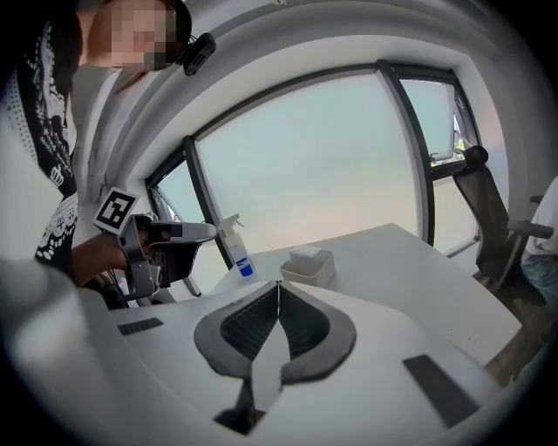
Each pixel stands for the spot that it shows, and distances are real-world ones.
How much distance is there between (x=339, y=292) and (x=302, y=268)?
0.115 m

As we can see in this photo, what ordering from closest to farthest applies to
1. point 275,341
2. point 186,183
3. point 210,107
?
point 275,341 → point 210,107 → point 186,183

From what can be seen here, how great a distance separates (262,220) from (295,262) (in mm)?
683

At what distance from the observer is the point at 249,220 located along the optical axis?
1047 millimetres

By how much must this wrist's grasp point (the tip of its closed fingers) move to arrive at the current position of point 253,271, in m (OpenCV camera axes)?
(-0.100, 0.143, 0.385)

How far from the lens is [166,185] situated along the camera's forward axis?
1.224 metres

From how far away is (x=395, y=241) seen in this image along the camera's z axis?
374mm

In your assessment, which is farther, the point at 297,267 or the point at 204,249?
the point at 204,249

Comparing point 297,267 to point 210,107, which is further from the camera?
point 210,107

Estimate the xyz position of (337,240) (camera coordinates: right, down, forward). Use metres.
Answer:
(0.251, 0.086, 0.548)

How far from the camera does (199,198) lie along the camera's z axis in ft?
3.290

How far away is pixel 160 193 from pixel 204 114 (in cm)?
118.2

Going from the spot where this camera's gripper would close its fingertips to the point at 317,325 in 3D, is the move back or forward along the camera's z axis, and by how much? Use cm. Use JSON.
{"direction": "back", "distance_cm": 4.4}

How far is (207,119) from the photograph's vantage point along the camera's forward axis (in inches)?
31.62

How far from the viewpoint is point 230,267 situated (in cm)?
111.1

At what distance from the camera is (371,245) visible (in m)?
0.419

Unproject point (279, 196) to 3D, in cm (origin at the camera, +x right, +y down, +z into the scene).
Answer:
(-0.8, -17.9, 93.9)

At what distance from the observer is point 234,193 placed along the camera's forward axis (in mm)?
1016

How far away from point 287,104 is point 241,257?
1.009m

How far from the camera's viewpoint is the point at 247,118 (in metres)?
0.832

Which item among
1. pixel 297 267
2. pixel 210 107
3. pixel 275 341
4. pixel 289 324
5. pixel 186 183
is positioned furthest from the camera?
pixel 186 183

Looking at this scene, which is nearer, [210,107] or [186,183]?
[210,107]

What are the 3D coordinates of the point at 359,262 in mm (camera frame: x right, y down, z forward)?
(244, 128, 363)

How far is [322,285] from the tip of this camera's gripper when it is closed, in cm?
25.6

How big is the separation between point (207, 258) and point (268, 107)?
1474 millimetres

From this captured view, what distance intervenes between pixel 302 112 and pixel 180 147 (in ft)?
3.572

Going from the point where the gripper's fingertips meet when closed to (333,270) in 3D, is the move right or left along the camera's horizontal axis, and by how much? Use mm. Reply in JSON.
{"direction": "right", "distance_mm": 161}
